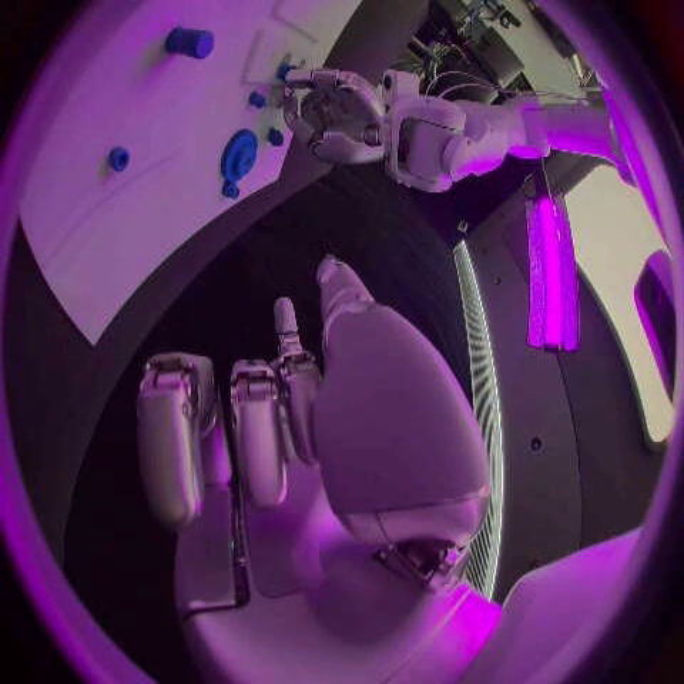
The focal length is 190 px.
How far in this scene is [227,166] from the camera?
178 millimetres

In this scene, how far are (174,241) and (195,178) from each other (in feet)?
0.23

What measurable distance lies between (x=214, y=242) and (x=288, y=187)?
261mm

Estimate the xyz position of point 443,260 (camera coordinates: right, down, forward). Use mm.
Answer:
(1262, -772, 1981)

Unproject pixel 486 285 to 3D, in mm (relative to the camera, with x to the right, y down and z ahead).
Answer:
(1651, -496, 1702)

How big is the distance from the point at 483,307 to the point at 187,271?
7.349 ft

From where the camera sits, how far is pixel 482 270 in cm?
184.1

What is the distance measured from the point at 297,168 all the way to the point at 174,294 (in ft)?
1.24

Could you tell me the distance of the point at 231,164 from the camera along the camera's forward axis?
0.18 metres

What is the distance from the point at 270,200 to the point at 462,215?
116.79 inches

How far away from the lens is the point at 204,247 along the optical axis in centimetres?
27.0

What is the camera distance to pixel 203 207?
0.641 ft

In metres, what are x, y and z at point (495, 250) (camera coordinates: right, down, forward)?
(1.947, -0.904, 1.781)

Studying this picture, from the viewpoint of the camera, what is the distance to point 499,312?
1.44 m

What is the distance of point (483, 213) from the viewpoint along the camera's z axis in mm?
2079

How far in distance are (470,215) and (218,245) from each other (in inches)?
124.98

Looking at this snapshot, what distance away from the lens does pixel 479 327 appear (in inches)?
61.78

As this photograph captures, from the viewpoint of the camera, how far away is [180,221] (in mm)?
170
